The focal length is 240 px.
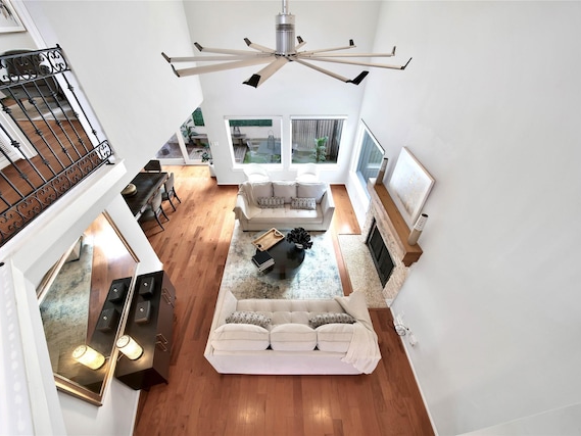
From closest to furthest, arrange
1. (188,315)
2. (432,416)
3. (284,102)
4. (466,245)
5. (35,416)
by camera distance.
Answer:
(35,416)
(466,245)
(432,416)
(188,315)
(284,102)

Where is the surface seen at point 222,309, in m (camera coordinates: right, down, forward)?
(-0.88, 1.17, 3.07)

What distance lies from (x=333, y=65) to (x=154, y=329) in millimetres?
5483

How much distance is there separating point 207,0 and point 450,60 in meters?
4.11

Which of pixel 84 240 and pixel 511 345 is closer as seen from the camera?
pixel 511 345

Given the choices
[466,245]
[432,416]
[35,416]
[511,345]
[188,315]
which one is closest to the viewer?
[35,416]

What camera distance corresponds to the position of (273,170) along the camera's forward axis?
253 inches

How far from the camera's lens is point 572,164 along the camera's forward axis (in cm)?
155

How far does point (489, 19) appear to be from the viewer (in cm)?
215

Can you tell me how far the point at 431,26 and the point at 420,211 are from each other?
2.22 m

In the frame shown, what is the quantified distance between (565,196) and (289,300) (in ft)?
9.53

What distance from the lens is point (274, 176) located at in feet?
21.1

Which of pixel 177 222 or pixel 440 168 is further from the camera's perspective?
pixel 177 222

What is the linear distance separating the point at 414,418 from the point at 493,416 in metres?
1.08

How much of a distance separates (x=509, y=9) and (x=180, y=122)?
4055 mm

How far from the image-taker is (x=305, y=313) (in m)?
3.28

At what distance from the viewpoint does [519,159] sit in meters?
1.87

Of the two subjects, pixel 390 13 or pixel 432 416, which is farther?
pixel 390 13

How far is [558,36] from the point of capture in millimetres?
1644

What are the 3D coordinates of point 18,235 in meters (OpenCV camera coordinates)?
(-1.82, 0.12, 1.57)

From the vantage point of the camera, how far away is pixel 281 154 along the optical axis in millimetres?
6332

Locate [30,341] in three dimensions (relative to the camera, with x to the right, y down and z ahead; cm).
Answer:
(-128, 61, 116)

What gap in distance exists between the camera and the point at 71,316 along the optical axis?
2400mm
